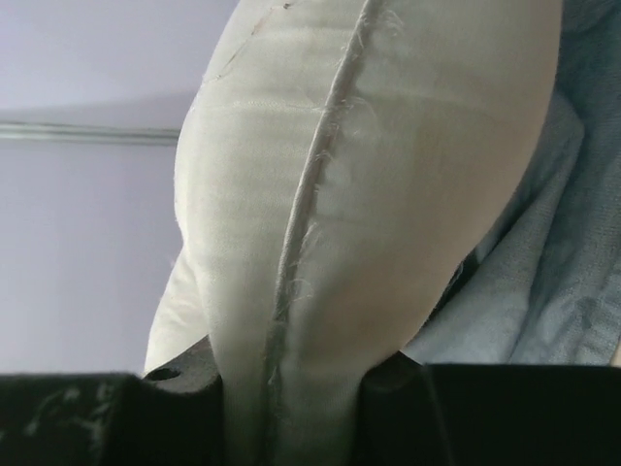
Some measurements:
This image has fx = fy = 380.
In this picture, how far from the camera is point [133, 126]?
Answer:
35.0 inches
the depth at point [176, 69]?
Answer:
25.9 inches
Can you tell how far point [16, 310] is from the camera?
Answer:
31.3 inches
